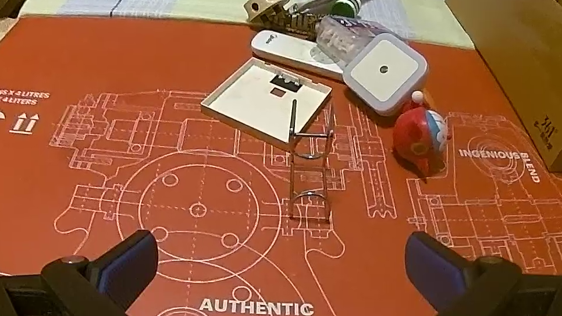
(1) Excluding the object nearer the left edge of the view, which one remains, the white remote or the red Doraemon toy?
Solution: the red Doraemon toy
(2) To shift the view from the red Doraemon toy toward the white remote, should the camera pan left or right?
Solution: left
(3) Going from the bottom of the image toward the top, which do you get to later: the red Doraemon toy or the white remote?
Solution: the white remote
